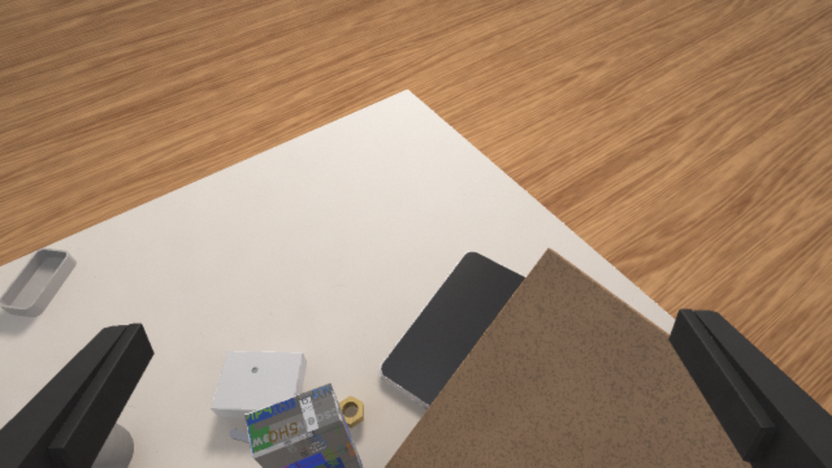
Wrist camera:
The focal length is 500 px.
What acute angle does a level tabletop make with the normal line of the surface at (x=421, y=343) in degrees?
90°
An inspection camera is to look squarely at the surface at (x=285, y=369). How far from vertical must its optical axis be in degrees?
0°
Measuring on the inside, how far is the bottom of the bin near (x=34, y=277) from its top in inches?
0.5 inches
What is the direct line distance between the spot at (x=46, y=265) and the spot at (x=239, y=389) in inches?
10.2 inches
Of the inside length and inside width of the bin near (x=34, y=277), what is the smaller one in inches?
1.2 inches
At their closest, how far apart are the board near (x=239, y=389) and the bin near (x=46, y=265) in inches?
7.6 inches
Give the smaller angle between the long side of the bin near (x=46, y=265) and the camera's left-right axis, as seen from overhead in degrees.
81°
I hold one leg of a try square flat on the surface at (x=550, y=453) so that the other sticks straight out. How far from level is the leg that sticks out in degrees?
50°
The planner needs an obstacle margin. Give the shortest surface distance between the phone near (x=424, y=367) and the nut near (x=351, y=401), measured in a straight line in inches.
1.0 inches
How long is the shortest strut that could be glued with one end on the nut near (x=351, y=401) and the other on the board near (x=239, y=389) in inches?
1.3 inches
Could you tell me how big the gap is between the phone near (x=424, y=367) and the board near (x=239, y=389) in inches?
2.4 inches
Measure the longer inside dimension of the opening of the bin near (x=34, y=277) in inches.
2.4 inches
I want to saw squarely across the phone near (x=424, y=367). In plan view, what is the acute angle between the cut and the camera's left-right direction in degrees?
36°
